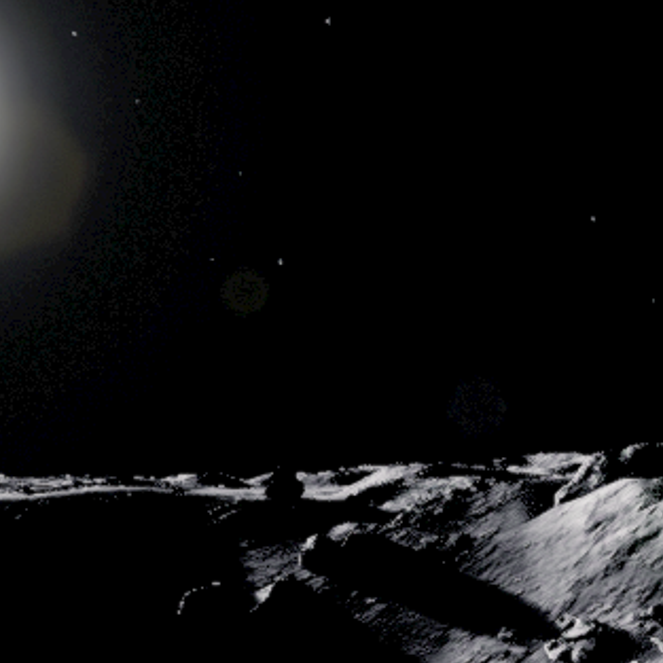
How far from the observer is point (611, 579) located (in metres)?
30.3

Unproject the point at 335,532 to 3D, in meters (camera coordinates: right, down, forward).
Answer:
(0.40, 15.01, 48.26)

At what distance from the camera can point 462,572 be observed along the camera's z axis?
36.1 m

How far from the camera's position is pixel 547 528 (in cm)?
3751

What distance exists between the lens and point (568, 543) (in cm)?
3488

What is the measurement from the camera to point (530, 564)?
34.6 metres

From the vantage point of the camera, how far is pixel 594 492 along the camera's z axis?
3982cm

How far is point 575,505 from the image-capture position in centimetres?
3868

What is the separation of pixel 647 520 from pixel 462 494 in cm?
1520

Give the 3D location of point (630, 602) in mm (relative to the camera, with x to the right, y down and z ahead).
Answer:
(12810, 11918, 28374)

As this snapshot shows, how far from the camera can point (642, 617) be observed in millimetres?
26785

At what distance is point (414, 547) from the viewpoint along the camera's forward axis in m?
40.4

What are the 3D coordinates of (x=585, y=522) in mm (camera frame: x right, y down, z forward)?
(13862, 10774, 36213)

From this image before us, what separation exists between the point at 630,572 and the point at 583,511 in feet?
23.9
